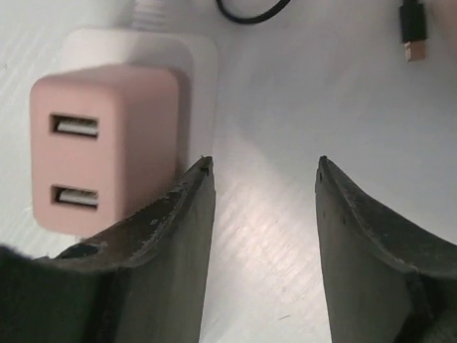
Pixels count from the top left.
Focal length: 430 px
**If the white power strip were pushed to the left in the image, would it end up nearer the photo's centre?
a) no b) yes**
a

**With pixel x increasing to the right, is the white power strip's x-coordinate minus the image centre's x negative or positive?
a) positive b) negative**
b

